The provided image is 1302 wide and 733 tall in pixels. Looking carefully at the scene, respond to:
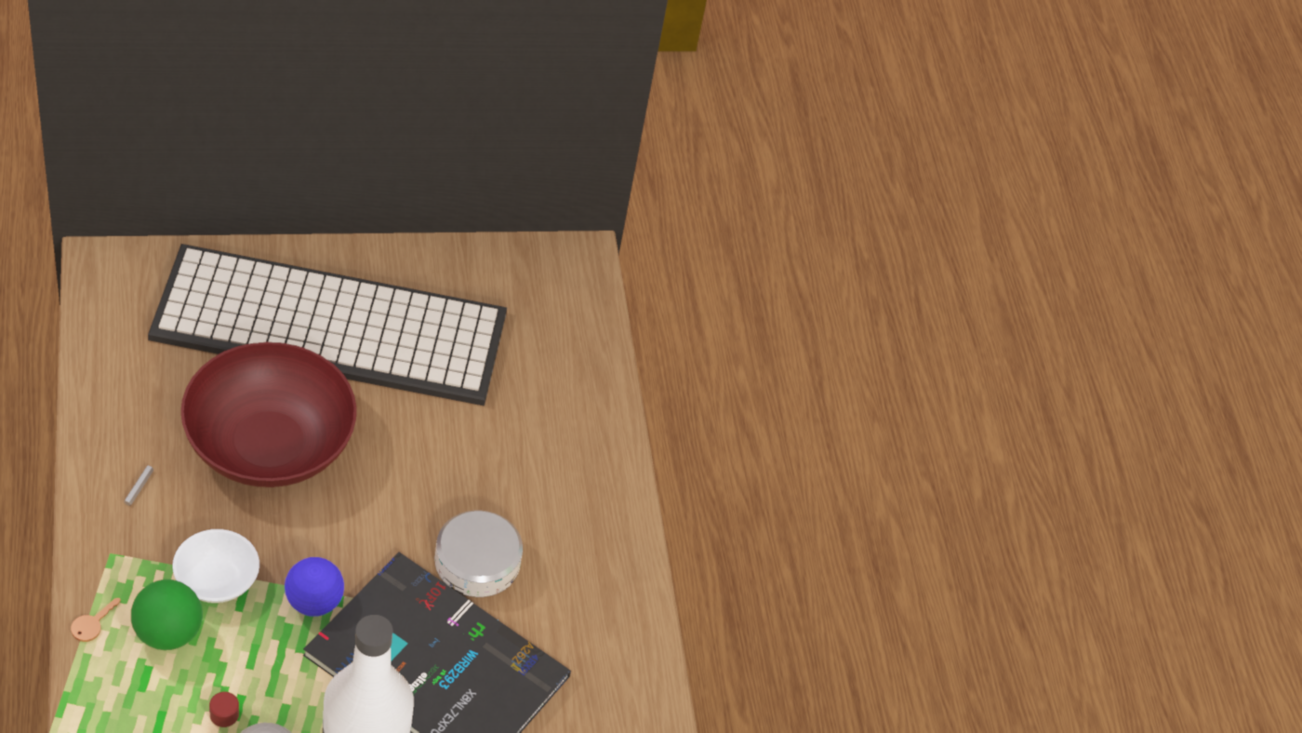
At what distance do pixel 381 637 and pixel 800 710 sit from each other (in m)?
1.291

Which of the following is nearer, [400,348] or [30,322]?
[400,348]

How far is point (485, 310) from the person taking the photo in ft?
7.980

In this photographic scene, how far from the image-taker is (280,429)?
2.315 meters

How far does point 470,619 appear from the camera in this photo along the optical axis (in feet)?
7.203

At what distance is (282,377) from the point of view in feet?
7.661

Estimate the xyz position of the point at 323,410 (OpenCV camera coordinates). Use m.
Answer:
(-0.337, 0.045, 2.323)

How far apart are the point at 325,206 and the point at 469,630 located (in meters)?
0.535

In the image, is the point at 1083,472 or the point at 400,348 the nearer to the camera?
the point at 400,348

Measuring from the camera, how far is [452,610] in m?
2.199

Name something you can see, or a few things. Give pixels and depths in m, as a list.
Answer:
- ball (314, 586): 2.148 m
- bowl (217, 565): 2.204 m

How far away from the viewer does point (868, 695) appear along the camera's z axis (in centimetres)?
306.3

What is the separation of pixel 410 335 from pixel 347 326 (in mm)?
67

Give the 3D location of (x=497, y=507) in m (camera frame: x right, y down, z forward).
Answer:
(-0.156, 0.143, 2.297)

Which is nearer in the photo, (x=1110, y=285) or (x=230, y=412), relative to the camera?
(x=230, y=412)

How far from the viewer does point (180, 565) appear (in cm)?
218.3

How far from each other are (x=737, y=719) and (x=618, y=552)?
0.796 metres

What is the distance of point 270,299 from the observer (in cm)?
240.1
